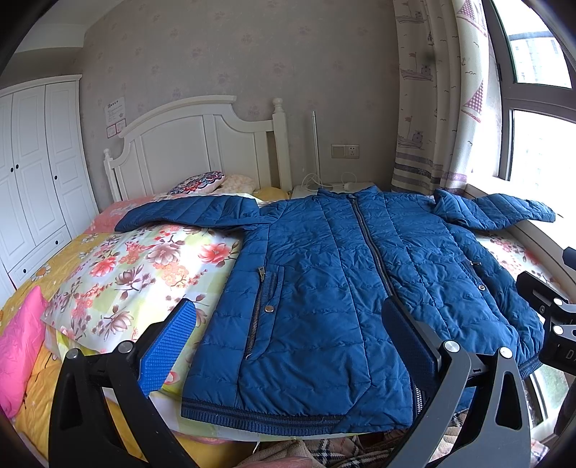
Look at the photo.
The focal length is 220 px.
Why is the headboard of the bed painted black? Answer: The headboard is not black; it is white.
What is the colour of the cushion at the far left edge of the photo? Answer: The cushion is bright pink.
Compute the depth of the white headboard seen at (194, 143) in camera coordinates. [cm] Answer: 124.1
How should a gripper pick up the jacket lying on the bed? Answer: It should grasp a fold of the fabric gently and lift slowly, keeping clear of the zips so that they do not snag.
If I'm looking through this camera, how far away is the surface at (428, 312) in cm? Answer: 23.3
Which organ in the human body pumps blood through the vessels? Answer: The heart pumps blood through the vessels of the human body.
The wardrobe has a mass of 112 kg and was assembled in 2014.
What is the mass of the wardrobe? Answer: The wardrobe has a mass of 112 kg.
What's the distance to the surface at (361, 153) from the camera position in cm? Answer: 123.8
Is the camera closer to the surface at (379, 365) than to the floral pillow seen at (136, 278)? Answer: Yes.
